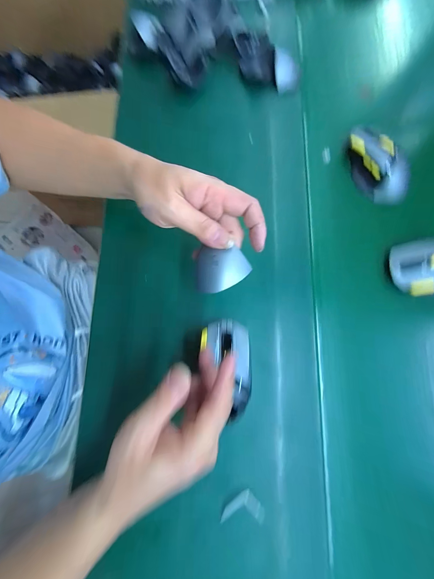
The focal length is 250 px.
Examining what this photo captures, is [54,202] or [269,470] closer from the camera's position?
[269,470]

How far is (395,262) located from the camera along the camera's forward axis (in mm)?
345

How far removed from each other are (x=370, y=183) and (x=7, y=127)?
0.477 m

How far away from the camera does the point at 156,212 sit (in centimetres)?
22.5

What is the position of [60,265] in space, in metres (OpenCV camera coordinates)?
(-0.277, -0.043, 0.437)

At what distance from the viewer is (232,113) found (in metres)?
0.397

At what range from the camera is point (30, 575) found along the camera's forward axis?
223mm

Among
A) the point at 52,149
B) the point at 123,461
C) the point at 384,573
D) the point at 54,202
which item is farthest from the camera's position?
the point at 54,202

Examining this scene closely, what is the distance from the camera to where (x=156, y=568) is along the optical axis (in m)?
0.284

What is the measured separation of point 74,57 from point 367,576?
1633 millimetres

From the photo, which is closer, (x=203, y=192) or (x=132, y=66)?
(x=203, y=192)

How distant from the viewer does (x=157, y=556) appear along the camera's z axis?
289mm

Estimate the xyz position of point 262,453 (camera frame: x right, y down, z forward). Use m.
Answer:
(0.056, 0.201, 0.307)

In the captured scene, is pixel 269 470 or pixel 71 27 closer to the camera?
pixel 269 470

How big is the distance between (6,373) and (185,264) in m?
0.258

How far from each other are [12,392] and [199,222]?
0.274m

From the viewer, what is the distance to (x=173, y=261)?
1.279 feet

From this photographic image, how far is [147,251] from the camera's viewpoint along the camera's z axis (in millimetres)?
385

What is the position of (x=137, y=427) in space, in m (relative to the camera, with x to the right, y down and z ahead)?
(-0.065, 0.112, 0.203)

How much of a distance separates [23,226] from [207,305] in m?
1.088

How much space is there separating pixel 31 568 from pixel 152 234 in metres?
0.371

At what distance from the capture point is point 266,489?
291mm

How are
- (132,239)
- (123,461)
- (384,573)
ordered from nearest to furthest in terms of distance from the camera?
(123,461)
(132,239)
(384,573)
